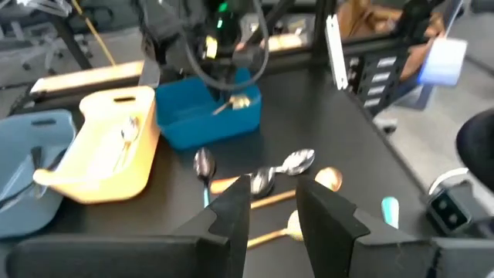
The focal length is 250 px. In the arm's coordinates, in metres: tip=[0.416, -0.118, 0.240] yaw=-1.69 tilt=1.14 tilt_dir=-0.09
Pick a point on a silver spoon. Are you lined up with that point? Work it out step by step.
Silver spoon: at (299, 161)
Spot straight below the gripper: below the picture
Gap right in the picture ≈ 0.051 m
Gap up in the picture ≈ 0.197 m
Picture right, in the arm's axes = (cos(yaw), sin(yaw)) = (cos(-1.69), sin(-1.69)) = (-0.119, -0.993)
Picture up, in the arm's axes = (-sin(yaw), cos(yaw)) = (0.993, -0.119)
Move = gap right · picture right + gap up · picture up = 0.051 · (-0.119, -0.993) + 0.197 · (0.993, -0.119) = (0.190, -0.074) m
Goal = tip + move = (0.416, -0.118) + (0.190, -0.074) = (0.606, -0.192) m
Length of the move = √(0.190² + (-0.074)²) = 0.204 m
Lined up (within 0.02 m)? 0.204 ≥ 0.02, so no
